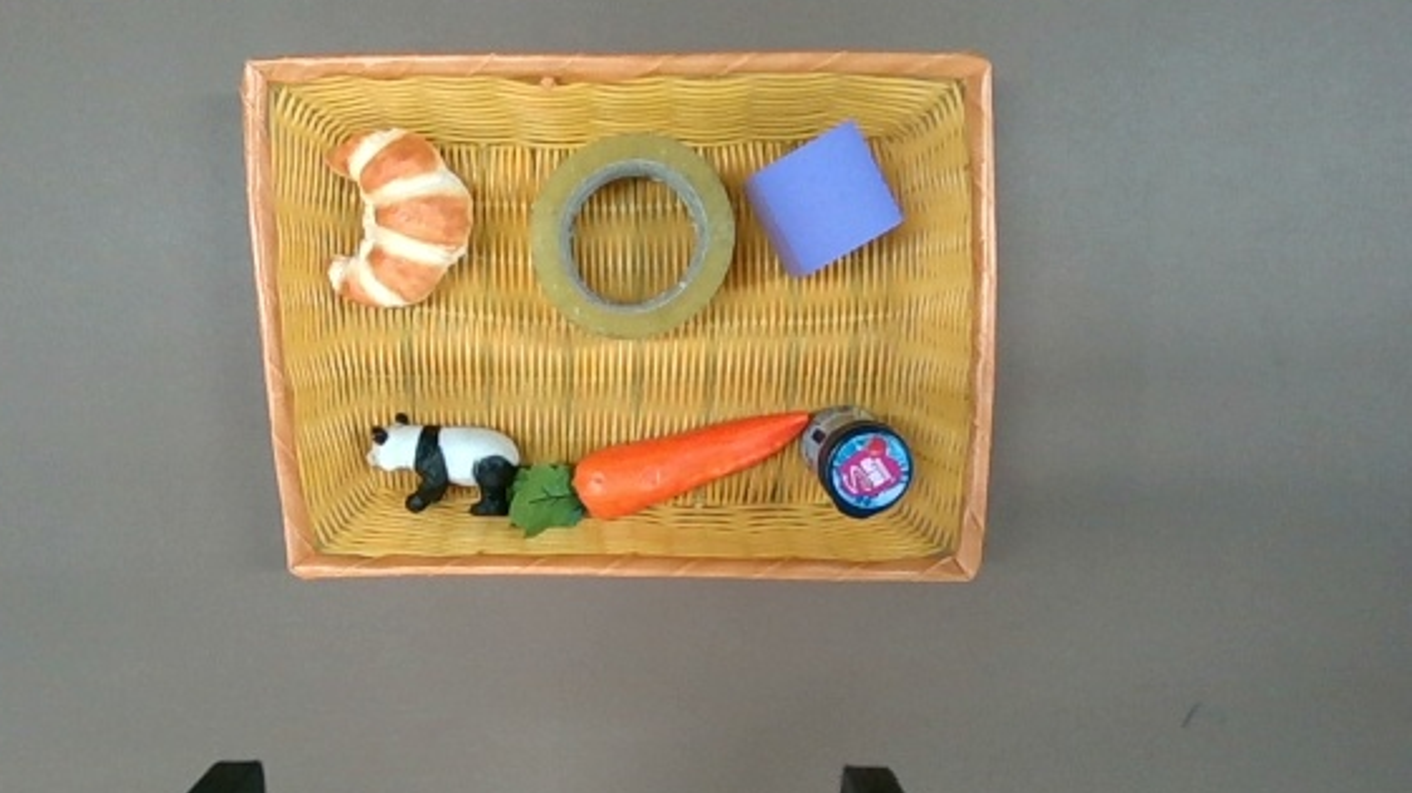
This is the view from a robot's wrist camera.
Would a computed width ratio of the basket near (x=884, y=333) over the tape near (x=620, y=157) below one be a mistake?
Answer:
yes
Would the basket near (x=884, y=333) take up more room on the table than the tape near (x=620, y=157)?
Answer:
yes
